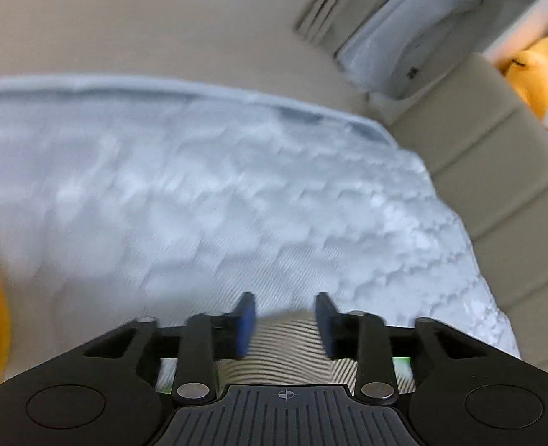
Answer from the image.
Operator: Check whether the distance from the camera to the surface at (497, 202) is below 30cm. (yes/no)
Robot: no
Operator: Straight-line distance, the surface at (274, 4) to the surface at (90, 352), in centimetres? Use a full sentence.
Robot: The surface at (274, 4) and the surface at (90, 352) sit about 134.4cm from each other.
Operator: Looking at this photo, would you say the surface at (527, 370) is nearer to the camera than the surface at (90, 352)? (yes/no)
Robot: yes
